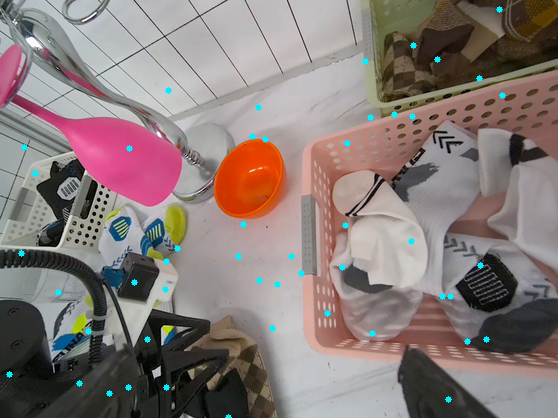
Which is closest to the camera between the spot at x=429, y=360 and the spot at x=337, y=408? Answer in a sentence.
That would be the spot at x=429, y=360.
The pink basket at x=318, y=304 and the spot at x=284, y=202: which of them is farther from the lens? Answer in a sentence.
The more distant is the spot at x=284, y=202.
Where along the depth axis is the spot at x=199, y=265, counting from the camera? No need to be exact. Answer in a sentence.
It's about 17 inches away.
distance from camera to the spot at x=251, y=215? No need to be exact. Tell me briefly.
Somewhere near 14 inches.
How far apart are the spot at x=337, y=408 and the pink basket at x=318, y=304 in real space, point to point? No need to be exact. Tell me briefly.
Just about 5 inches.
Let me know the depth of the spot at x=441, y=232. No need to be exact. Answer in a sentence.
I'd estimate 10 inches.
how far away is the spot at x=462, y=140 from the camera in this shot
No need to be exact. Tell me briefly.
11 inches, roughly.
